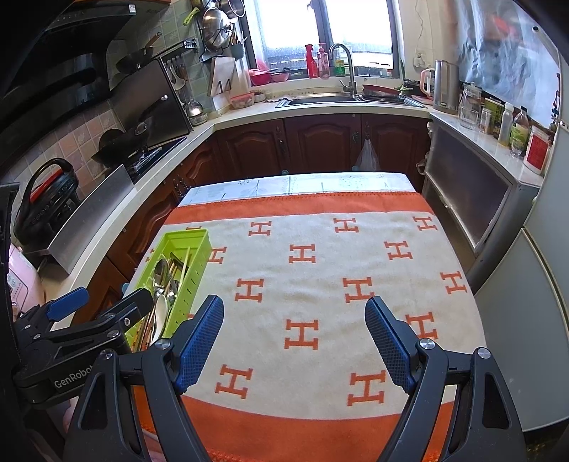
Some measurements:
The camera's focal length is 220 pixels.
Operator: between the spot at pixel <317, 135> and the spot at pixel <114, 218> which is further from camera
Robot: Of the spot at pixel <317, 135> and the spot at pixel <114, 218>, the more distant from the viewpoint is the spot at pixel <317, 135>.
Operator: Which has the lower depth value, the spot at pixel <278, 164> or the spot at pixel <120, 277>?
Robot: Comparing the spot at pixel <278, 164> with the spot at pixel <120, 277>, the nearer to the camera is the spot at pixel <120, 277>.
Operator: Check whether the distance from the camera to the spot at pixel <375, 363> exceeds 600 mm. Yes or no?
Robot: No.
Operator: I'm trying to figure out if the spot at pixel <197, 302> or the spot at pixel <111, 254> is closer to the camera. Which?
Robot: Comparing how far the spot at pixel <197, 302> and the spot at pixel <111, 254> are from the camera, the nearer is the spot at pixel <197, 302>.
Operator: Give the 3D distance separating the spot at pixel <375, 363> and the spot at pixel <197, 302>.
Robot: The estimated distance from the spot at pixel <197, 302> to the spot at pixel <375, 363> is 294 mm.
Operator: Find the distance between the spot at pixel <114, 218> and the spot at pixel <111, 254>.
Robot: The distance separating the spot at pixel <114, 218> and the spot at pixel <111, 254> is roughly 94 mm.
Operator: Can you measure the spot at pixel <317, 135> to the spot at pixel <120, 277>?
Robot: Straight-line distance, the spot at pixel <317, 135> to the spot at pixel <120, 277>: 970 mm.
